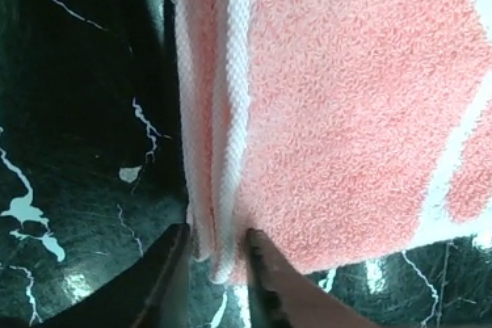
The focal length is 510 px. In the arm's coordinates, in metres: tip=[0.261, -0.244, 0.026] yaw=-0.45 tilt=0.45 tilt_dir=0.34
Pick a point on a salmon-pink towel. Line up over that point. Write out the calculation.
Salmon-pink towel: pixel (410, 28)
Going straight down, the gripper lands at: (217, 240)
Error right in the image ≈ 0.049 m
Error up in the image ≈ 0.060 m
Image right, in the arm's axes = (cos(yaw), sin(yaw)) = (cos(-0.45), sin(-0.45)) = (0.900, -0.435)
Image up, in the arm's axes = (-sin(yaw), cos(yaw)) = (0.435, 0.900)
Move = error right × image right + error up × image up = 0.049 × (0.900, -0.435) + 0.060 × (0.435, 0.900) = (0.070, 0.033) m
Target = tip + move = (0.261, -0.244) + (0.070, 0.033) = (0.331, -0.211) m
Distance to move = √(0.070² + 0.033²) = 0.077 m
Lined up before moving (within 0.02 m)? 0.077 ≥ 0.02, so no
